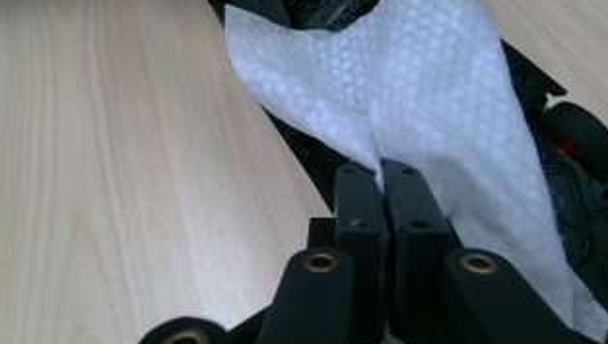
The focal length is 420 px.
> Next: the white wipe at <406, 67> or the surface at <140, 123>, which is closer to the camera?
The white wipe at <406, 67>
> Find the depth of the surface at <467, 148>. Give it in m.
~0.087 m
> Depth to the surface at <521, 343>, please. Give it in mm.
~49 mm
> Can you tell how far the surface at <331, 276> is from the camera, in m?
~0.065 m
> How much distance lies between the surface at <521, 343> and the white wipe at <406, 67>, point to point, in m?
~0.064 m
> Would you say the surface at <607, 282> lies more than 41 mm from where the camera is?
Yes
